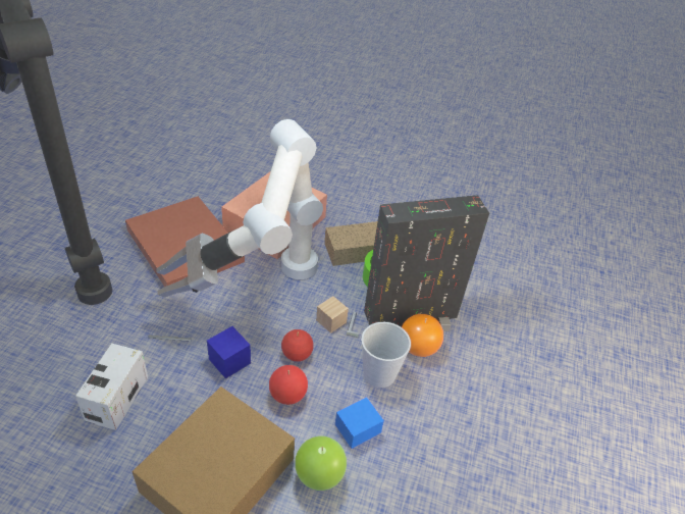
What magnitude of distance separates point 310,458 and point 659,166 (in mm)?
1391

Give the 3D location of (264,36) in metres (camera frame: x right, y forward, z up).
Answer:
(-0.283, 2.219, 0.800)

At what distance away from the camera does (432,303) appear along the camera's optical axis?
1.239 m

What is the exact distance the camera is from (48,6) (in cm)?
226.7

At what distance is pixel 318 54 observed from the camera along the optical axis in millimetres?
2144

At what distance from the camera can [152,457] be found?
0.941 meters

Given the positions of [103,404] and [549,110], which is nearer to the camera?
[103,404]

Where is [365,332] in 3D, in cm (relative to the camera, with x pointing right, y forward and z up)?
(4.2, 111.9, -13.8)

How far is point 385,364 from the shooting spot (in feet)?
3.555

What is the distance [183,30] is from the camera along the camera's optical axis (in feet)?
7.241

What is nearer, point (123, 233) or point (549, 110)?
point (123, 233)

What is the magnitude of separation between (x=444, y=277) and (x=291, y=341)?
32.0 cm

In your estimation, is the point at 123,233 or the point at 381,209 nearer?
the point at 381,209

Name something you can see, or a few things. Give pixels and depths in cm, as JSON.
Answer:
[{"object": "box", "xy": [350, 242], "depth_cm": 136.7}, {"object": "block", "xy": [359, 422], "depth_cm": 104.7}, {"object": "cube", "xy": [331, 314], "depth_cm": 121.5}, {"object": "cup", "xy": [383, 347], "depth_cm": 117.1}]

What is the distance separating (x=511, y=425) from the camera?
1.114m

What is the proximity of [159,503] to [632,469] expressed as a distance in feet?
2.600

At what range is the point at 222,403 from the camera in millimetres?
1021

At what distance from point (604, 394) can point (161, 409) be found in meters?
0.828
